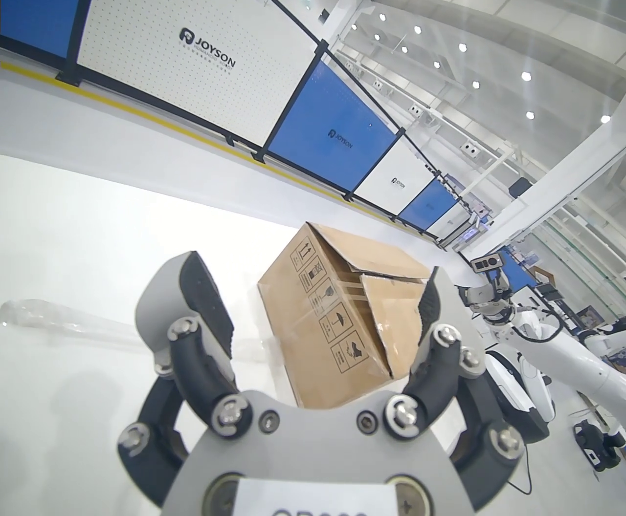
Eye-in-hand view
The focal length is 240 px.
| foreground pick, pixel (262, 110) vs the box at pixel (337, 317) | box at pixel (337, 317) |
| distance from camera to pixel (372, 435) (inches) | 2.2 |
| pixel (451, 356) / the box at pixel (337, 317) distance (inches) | 8.7 |
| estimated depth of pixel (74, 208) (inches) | 12.0 |
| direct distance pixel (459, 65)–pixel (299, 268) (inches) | 324.1 |
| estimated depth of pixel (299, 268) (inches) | 13.9 |
